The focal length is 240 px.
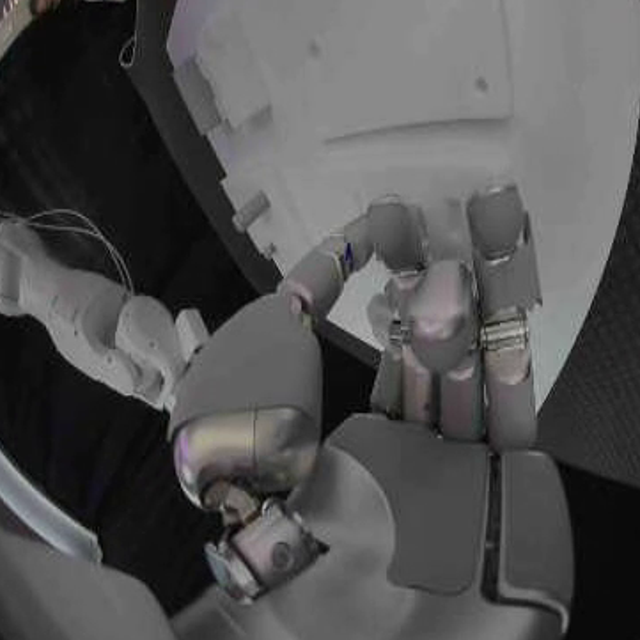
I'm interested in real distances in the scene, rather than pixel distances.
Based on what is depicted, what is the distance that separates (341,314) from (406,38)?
27.3 cm

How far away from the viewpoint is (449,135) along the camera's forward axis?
80mm

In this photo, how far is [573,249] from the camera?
0.065 meters

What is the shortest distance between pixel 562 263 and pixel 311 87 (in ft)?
0.491

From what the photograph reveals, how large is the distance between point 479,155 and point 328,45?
0.082 meters

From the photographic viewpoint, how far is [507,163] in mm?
69

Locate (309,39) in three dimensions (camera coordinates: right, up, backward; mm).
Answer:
(-11, 111, -88)

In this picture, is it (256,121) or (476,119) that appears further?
(256,121)

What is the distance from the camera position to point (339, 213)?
168 millimetres

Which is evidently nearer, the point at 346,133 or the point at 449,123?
the point at 449,123

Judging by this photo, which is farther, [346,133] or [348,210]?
[348,210]

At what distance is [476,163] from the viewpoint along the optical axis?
0.246 feet

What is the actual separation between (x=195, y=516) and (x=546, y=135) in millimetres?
1188

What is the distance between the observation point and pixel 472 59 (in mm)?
50

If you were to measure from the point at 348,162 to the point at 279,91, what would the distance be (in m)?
0.064

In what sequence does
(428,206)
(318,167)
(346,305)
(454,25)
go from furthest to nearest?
(346,305) > (318,167) > (428,206) > (454,25)

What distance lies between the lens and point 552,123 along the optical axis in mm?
46

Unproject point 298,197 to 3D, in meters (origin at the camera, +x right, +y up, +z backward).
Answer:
(-0.020, 0.083, -0.197)

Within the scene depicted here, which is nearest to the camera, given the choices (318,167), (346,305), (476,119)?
(476,119)

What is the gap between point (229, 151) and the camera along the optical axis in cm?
23.6

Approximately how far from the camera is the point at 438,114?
2.84 inches

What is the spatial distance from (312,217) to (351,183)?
7.0cm

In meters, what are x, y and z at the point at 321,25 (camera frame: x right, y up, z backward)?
(-0.004, 0.108, -0.078)
